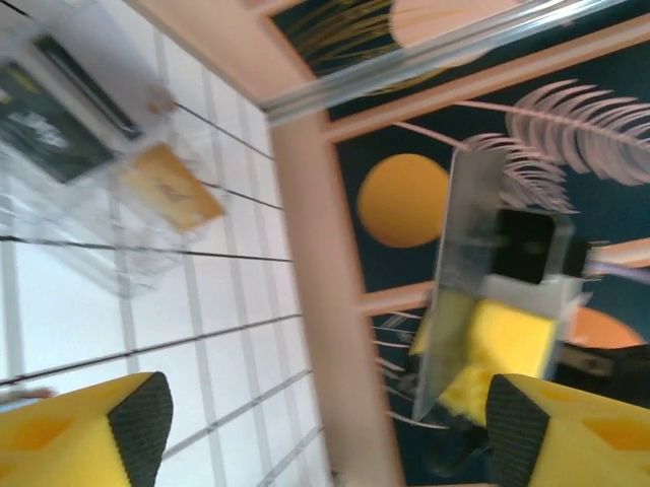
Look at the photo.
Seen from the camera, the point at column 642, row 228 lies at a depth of 0.62 metres.
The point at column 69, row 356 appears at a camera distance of 0.31 metres.
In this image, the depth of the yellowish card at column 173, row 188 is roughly 0.35 metres.
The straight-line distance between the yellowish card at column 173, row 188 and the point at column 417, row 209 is 0.50 metres.
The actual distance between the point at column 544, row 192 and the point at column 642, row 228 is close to 0.15 metres.
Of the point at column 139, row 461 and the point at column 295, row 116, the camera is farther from the point at column 295, row 116.
